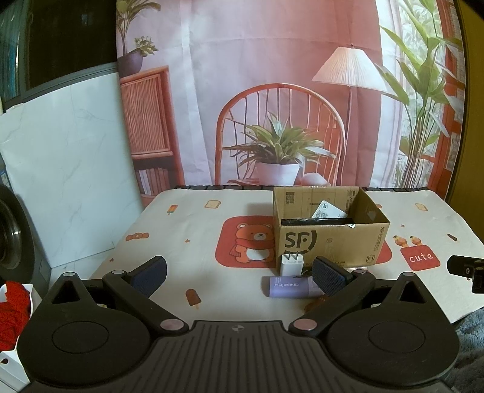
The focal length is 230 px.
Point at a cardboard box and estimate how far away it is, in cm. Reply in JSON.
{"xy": [357, 246], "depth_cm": 35.6}
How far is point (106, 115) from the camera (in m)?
0.954
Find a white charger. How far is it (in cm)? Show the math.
Location: (291, 262)
Endpoints: (280, 264), (303, 264)
Apparent size = 303 − 280 = 23 px
Real size ≈ 3.8 cm
Depth = focal length × real size ÷ apparent size = 230 × 3.8 ÷ 23 = 38.0 cm
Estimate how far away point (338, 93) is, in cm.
56.1
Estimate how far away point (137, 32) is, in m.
0.534
